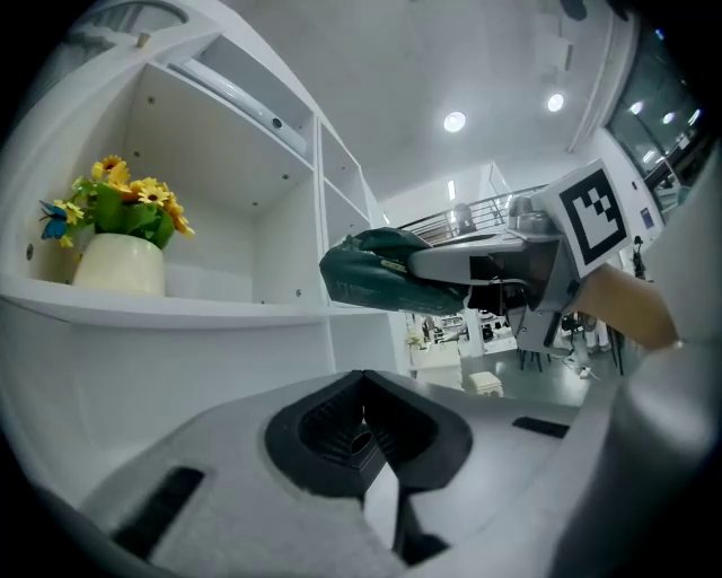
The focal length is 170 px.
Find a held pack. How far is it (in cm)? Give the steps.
Pixel: (384, 283)
Edge pixels: (388, 311), (402, 230)
Apparent size = √((402 − 388)² + (311 − 230)²) = 82 px
Physical size ≈ 8.7 cm
Depth = focal length × physical size ÷ apparent size = 170 × 8.7 ÷ 82 = 18.0 cm
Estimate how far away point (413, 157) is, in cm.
339.2
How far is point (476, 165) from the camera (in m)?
3.41
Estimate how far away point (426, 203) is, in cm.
429.2
